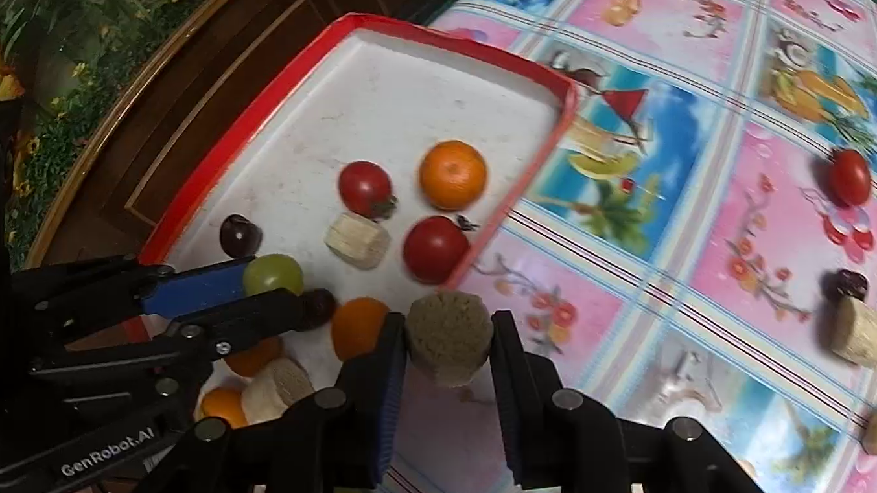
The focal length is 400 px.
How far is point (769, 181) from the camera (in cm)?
17.1
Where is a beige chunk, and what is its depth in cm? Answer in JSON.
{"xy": [357, 240], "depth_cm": 20.0}
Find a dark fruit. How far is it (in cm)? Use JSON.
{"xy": [238, 234], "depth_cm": 22.6}
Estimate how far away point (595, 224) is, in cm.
19.6
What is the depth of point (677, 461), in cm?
5.8
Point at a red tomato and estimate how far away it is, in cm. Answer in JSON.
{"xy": [433, 249], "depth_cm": 18.5}
